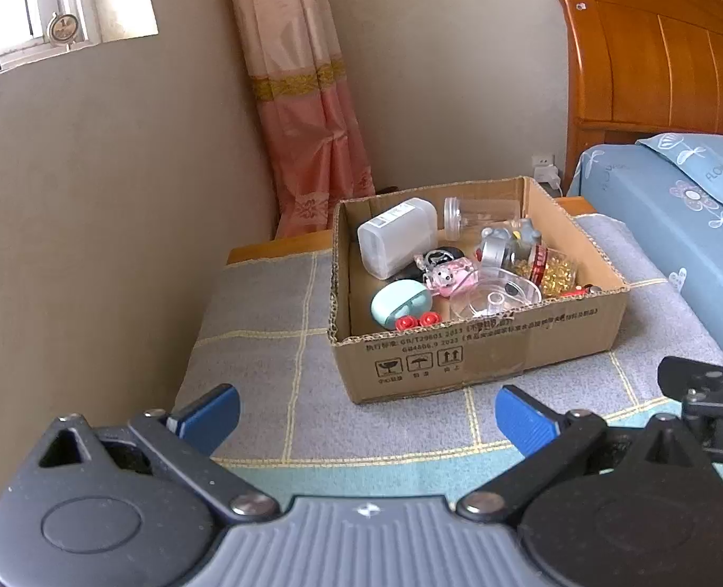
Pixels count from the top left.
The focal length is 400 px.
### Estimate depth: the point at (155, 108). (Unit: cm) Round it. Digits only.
46

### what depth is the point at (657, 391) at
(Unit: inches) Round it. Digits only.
11

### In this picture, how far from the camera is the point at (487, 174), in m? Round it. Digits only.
1.28

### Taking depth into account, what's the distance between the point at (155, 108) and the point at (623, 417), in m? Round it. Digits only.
0.66

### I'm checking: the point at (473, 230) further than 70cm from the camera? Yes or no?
no

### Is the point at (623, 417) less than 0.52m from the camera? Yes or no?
yes

